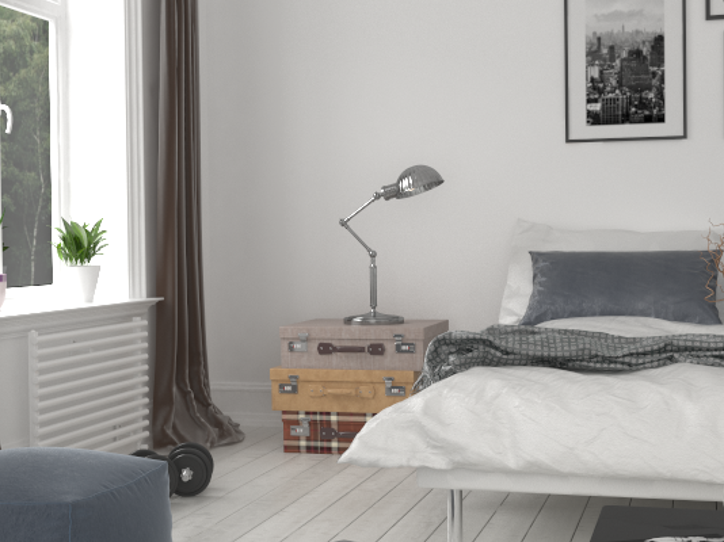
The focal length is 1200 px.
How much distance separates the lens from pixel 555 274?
505cm

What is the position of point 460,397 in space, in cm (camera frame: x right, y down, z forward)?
(28, 36, 344)

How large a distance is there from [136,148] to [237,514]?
194 cm

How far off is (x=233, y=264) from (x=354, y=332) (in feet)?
3.73

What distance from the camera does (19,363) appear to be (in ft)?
14.4

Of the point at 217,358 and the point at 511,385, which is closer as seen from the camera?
the point at 511,385

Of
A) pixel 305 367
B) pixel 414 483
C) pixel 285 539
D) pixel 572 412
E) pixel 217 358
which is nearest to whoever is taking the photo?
pixel 572 412

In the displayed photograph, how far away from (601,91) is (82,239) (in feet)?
7.97

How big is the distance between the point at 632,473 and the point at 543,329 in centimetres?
82

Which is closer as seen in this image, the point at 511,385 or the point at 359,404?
the point at 511,385

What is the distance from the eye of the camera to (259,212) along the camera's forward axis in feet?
19.7

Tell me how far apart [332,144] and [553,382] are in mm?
2705

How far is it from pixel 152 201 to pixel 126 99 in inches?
18.8

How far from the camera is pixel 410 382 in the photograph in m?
5.09

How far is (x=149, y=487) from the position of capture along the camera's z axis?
2.93 meters

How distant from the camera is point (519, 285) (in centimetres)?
528

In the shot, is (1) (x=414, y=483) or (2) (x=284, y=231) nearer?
(1) (x=414, y=483)

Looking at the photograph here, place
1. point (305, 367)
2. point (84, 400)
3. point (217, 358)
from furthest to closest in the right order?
1. point (217, 358)
2. point (305, 367)
3. point (84, 400)

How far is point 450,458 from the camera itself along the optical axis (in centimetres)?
339

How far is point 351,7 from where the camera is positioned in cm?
585

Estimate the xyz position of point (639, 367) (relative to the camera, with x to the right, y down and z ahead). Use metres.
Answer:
(0.85, 0.30, 3.69)

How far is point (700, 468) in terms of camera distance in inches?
125

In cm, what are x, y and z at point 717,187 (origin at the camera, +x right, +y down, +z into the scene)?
(160, -38, 541)
